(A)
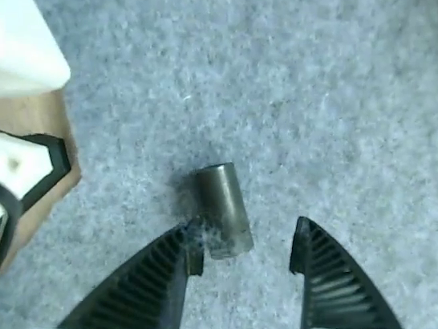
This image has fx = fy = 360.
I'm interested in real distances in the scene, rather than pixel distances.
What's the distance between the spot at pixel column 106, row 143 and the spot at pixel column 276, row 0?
8.9 centimeters

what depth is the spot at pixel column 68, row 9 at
14.3 centimeters

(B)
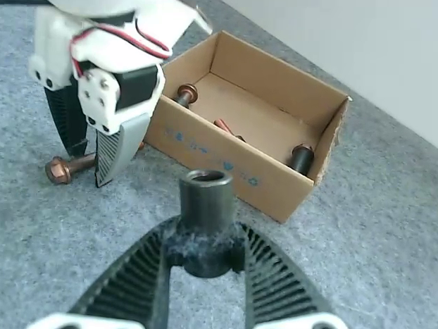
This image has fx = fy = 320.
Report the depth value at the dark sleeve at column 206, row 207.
10.4 centimeters

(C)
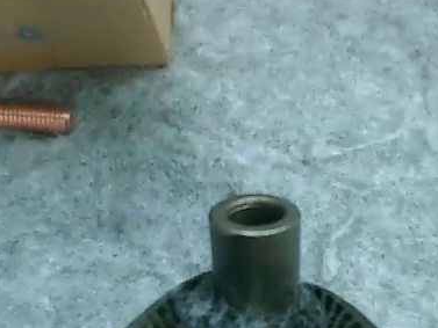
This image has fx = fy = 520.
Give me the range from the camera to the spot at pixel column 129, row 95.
19.2 centimeters

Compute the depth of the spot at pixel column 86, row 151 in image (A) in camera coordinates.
14.6 centimeters

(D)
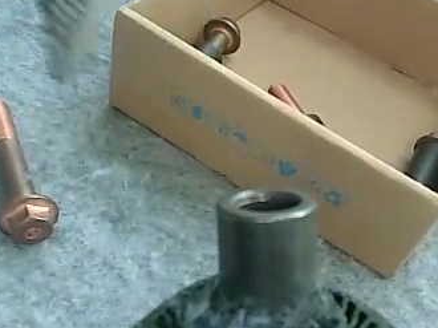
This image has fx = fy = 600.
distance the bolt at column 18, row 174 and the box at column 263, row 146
9.4 centimeters

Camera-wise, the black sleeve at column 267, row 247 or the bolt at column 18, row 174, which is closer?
The black sleeve

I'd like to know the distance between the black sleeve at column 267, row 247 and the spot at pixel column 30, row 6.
27.1 centimeters

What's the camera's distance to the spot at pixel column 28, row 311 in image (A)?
15.0 centimeters

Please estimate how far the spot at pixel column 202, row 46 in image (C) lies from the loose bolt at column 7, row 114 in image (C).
7.0 centimeters

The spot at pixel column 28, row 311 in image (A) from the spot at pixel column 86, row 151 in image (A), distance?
6.9 centimeters

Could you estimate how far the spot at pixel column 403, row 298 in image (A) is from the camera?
15.6 centimeters

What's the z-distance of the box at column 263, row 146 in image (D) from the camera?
24.2 centimeters

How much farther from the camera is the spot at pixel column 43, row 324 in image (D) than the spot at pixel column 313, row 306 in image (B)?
13.1 centimeters

